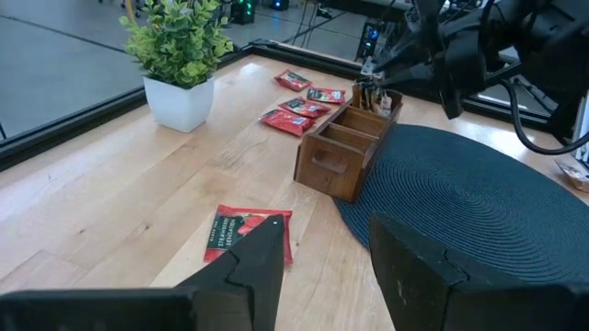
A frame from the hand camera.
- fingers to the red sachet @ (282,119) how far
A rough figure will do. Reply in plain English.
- 375 mm from the fingertips.
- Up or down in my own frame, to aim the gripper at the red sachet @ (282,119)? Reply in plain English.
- Move down.
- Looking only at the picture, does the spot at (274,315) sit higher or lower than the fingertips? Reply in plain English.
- The spot at (274,315) is lower in the picture.
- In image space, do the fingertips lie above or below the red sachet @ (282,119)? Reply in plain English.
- In the image, the fingertips are below the red sachet @ (282,119).
